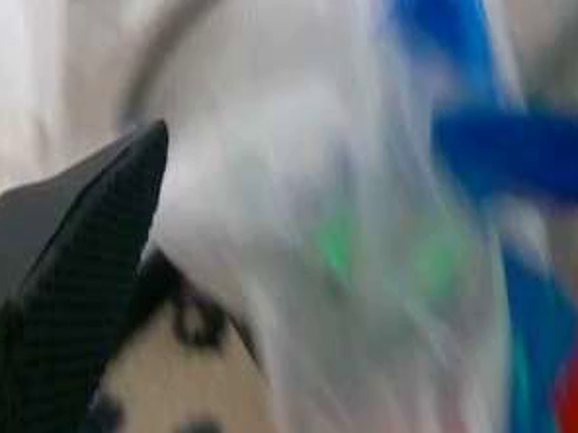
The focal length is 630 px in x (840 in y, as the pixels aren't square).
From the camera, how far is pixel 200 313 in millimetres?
656

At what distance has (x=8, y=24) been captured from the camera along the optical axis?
427mm

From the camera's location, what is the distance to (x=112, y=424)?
61.5 centimetres

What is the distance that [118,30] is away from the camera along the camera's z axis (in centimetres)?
55.1

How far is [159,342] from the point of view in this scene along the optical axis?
65.7 centimetres
